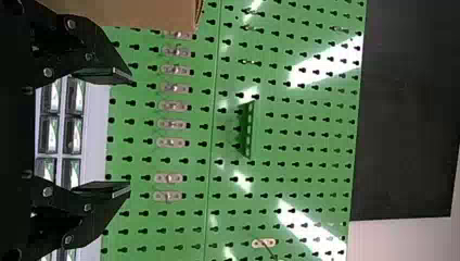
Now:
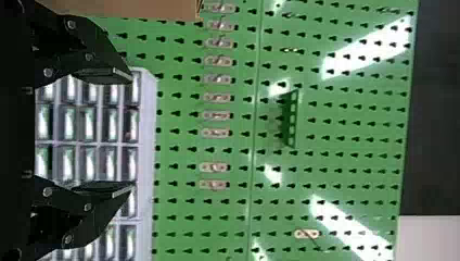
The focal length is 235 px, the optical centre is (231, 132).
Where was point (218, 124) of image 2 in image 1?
[174, 133]
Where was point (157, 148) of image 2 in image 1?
[109, 158]
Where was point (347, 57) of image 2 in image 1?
[303, 70]
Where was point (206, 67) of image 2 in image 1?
[163, 76]
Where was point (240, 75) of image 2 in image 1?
[197, 85]
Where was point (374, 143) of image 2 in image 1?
[327, 153]
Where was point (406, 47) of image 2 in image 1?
[355, 64]
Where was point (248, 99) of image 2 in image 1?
[206, 109]
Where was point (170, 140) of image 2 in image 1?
[123, 150]
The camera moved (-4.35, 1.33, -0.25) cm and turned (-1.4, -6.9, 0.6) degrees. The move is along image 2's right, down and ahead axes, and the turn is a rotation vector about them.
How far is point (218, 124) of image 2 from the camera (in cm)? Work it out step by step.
Match in image 1: (174, 133)
Lens distortion: small
Corrected for the turn = (174, 133) rotated by (1.4, 6.9, -0.6) degrees = (203, 128)
Parallax in x = 203 - 218 = -15 px
Pixels from centre = 203 - 231 = -28 px
Depth = (focal length * move right - pixels from centre * move ahead) / parallax = (235 * (-4.35) - (-28) * (-0.25)) / (-15) = (-1022.25 - 7) / (-15) = -1029.25 / (-15) = 68.6 cm
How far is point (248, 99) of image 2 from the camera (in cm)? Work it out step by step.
Match in image 1: (206, 109)
Lens distortion: small
Corrected for the turn = (206, 109) rotated by (1.4, 6.9, -0.6) degrees = (234, 103)
Parallax in x = 234 - 248 = -14 px
Pixels from centre = 234 - 231 = 3 px
Depth = (focal length * move right - pixels from centre * move ahead) / parallax = (235 * (-4.35) - 3 * (-0.25)) / (-14) = (-1022.25 - (-0.75)) / (-14) = -1021.5 / (-14) = 73.0 cm
